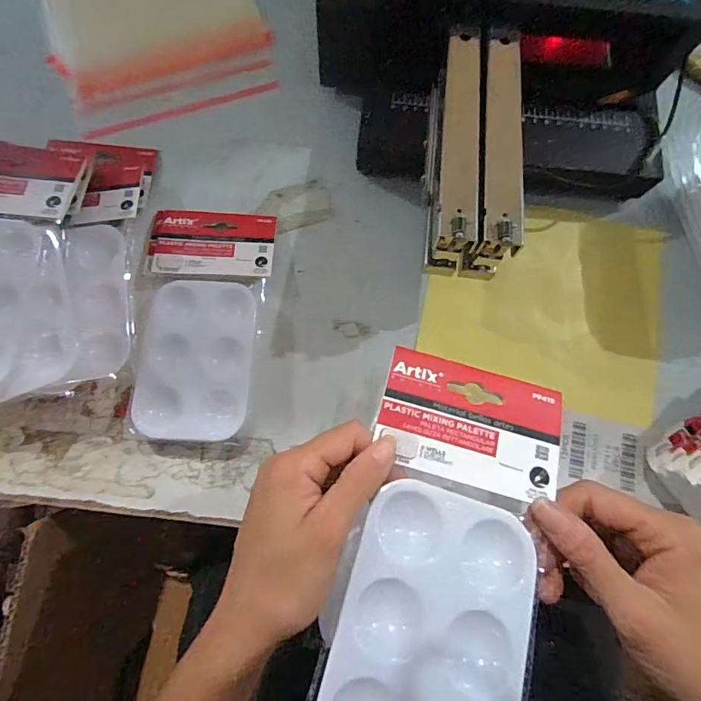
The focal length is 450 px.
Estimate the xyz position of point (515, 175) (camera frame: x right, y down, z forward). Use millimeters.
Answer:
(111, -119, 290)

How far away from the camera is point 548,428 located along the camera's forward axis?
0.853ft

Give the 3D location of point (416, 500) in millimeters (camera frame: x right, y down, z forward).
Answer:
(34, 75, 247)

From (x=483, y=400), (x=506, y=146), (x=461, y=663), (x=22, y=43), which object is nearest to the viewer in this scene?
(x=461, y=663)

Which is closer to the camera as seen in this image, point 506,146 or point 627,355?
point 506,146

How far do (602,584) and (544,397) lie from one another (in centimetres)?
9.0

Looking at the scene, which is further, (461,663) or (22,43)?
(22,43)

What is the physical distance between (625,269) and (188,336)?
1.250 ft

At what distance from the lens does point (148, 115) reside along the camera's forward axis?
0.409 m

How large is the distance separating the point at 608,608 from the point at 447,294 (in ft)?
0.801

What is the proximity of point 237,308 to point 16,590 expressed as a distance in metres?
0.268

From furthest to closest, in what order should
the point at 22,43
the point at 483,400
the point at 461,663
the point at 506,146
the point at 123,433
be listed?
1. the point at 22,43
2. the point at 123,433
3. the point at 506,146
4. the point at 483,400
5. the point at 461,663

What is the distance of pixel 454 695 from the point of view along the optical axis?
0.738ft

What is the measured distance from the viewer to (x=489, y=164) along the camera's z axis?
29.3cm

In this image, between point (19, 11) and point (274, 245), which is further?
point (19, 11)

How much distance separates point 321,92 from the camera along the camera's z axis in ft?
1.341

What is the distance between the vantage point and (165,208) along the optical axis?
0.392m

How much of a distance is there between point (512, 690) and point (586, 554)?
69mm

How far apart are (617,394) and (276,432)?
0.284m

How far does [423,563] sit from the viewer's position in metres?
0.238

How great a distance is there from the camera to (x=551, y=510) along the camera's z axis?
24.3cm

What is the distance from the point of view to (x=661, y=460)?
35.6cm

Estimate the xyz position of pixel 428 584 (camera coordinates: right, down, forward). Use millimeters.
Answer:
(38, 111, 236)
